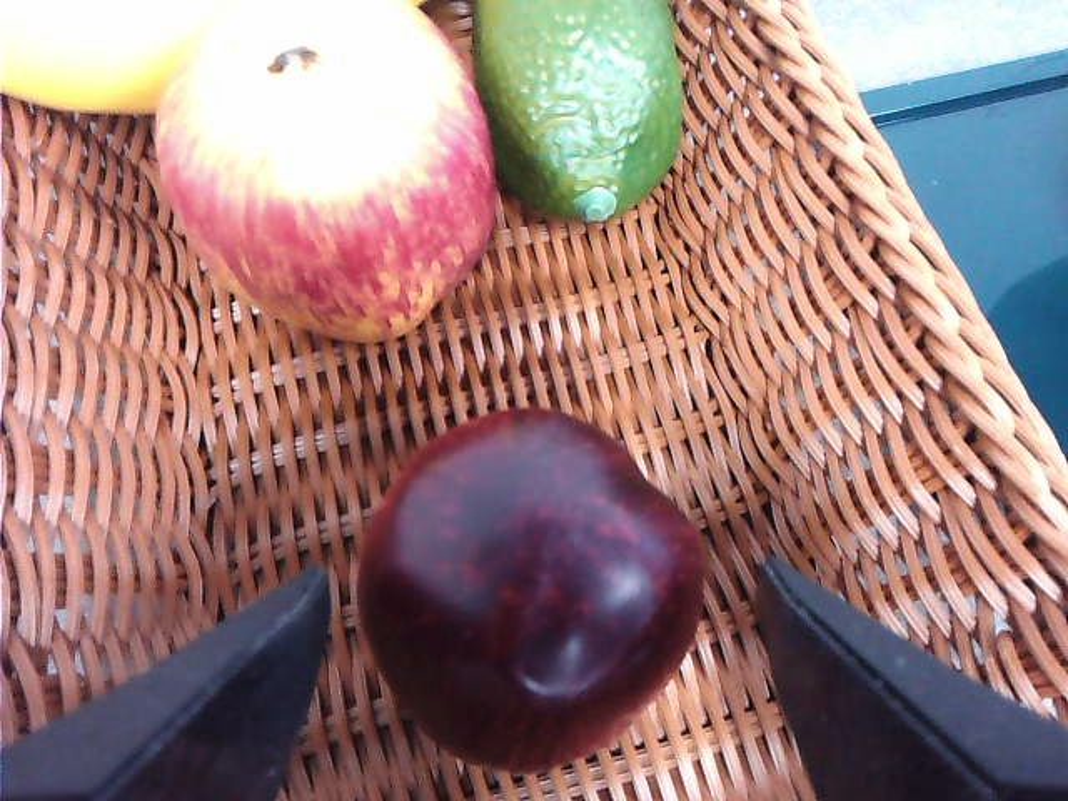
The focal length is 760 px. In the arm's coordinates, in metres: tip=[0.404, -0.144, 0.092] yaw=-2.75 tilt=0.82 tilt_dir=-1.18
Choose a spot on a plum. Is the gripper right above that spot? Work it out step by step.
Plum: at (531, 588)
Going straight down, the gripper lands at: (552, 583)
Offset right in the image ≈ -0.003 m
Offset up in the image ≈ -0.003 m
Image right, in the arm's axes = (cos(yaw), sin(yaw)) = (cos(-2.75), sin(-2.75)) = (-0.924, -0.382)
Image up, in the arm's axes = (-sin(yaw), cos(yaw)) = (0.382, -0.924)
Move = offset right · image right + offset up · image up = -0.003 · (-0.924, -0.382) + (-0.003) · (0.382, -0.924) = (0.002, 0.004) m
Target = tip + move = (0.404, -0.144) + (0.002, 0.004) = (0.406, -0.140) m
Distance to move = √(0.002² + 0.004²) = 0.004 m
Lined up (within 0.02 m)? 0.004 < 0.02, so yes
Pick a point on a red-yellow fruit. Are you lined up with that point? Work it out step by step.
Red-yellow fruit: at (326, 167)
Going straight down, the gripper lands at: (552, 583)
Offset right in the image ≈ -0.042 m
Offset up in the image ≈ 0.075 m
Image right, in the arm's axes = (cos(yaw), sin(yaw)) = (cos(-2.75), sin(-2.75)) = (-0.924, -0.382)
Image up, in the arm's axes = (-sin(yaw), cos(yaw)) = (0.382, -0.924)
Move = offset right · image right + offset up · image up = -0.042 · (-0.924, -0.382) + 0.075 · (0.382, -0.924) = (0.067, -0.053) m
Target = tip + move = (0.404, -0.144) + (0.067, -0.053) = (0.471, -0.197) m
Distance to move = √(0.067² + (-0.053)²) = 0.085 m
Lined up (within 0.02 m)? 0.085 ≥ 0.02, so no
